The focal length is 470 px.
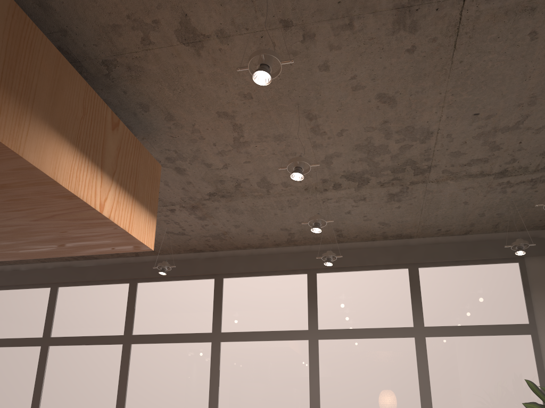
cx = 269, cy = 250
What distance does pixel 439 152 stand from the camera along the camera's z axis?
3206mm

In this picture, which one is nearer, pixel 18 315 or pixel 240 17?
pixel 240 17

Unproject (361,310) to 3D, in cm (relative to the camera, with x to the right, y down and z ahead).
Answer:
(92, 61, 468)

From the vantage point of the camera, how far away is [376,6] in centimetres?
206

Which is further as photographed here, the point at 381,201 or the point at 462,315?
the point at 462,315

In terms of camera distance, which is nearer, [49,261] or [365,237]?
[365,237]

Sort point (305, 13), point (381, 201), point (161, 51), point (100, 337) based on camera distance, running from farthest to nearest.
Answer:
point (100, 337) → point (381, 201) → point (161, 51) → point (305, 13)

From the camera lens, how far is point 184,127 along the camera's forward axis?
295 centimetres

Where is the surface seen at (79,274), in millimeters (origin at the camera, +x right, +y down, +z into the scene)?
(-2215, 291, 5489)

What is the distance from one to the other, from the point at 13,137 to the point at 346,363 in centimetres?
361

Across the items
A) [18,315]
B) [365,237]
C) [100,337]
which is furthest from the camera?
[18,315]

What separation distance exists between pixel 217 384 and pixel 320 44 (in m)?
3.51

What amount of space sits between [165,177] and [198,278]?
5.92 feet

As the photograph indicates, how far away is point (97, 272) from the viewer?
17.8ft

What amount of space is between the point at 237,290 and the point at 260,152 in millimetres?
2136

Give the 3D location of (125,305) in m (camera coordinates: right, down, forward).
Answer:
(-1.61, 0.63, 5.28)

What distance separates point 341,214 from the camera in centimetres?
424

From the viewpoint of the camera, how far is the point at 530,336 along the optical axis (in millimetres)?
4270

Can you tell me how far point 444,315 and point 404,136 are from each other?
84.7 inches

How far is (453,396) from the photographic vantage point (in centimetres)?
425

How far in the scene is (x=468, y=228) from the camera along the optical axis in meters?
4.53

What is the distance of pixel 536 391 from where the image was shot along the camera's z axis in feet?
12.3

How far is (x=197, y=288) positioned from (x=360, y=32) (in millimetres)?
3498
